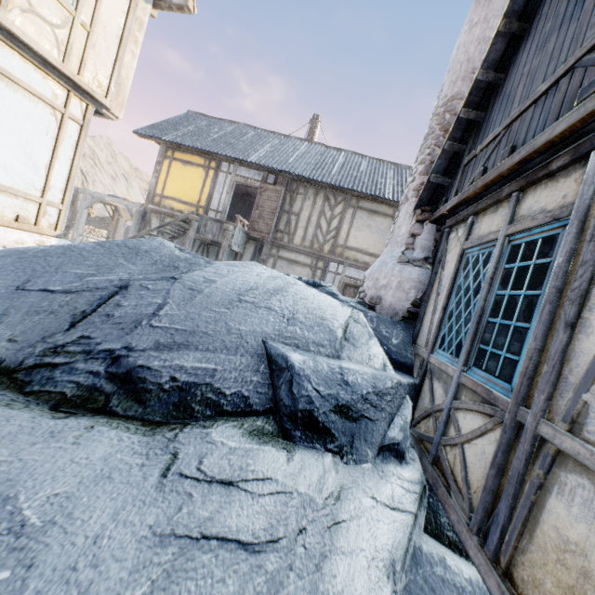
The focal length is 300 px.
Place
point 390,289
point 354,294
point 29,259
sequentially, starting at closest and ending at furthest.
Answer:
point 29,259, point 390,289, point 354,294

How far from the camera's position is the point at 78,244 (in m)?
3.30

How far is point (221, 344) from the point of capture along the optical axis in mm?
2879

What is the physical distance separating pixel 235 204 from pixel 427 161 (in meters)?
15.7

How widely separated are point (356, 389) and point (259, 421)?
38.2 inches

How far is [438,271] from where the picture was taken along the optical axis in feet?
14.3

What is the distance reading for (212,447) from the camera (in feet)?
6.84

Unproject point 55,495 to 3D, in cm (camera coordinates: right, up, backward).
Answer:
(-118, -96, -145)

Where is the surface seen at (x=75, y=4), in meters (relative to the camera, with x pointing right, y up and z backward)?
(-3.99, 5.28, -5.36)

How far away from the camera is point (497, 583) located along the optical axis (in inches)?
68.2

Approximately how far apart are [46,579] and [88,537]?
0.19m

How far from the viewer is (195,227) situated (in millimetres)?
11414

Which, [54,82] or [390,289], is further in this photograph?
[54,82]

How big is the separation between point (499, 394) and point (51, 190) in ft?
26.6

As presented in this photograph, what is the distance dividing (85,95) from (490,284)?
316 inches

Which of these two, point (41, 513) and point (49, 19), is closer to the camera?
point (41, 513)

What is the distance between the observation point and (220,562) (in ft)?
4.64

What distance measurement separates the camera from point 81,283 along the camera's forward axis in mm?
2957

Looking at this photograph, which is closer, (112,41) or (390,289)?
(390,289)

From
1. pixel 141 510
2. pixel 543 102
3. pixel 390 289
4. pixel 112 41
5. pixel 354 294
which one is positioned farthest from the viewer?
pixel 354 294

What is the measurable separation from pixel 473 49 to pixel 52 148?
7879 millimetres

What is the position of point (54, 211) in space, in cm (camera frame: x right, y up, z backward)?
(-509, 180, -623)

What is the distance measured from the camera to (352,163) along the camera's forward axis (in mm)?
14336
